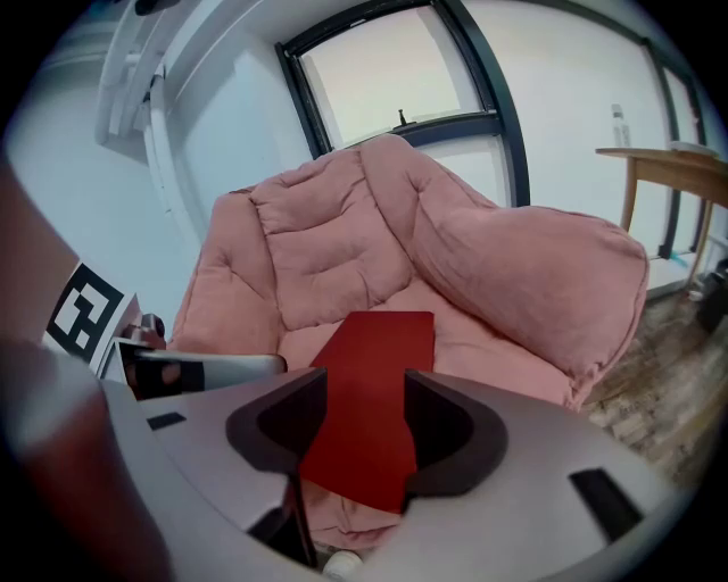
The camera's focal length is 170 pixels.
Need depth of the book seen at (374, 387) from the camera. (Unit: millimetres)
The depth is 146mm.

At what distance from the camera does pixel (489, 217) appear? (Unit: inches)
That's 8in.

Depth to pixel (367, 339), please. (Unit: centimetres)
I'd estimate 20cm.

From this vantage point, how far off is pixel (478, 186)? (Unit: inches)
Approximately 25in.

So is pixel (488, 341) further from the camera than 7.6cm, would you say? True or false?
true

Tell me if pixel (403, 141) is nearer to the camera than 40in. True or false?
true

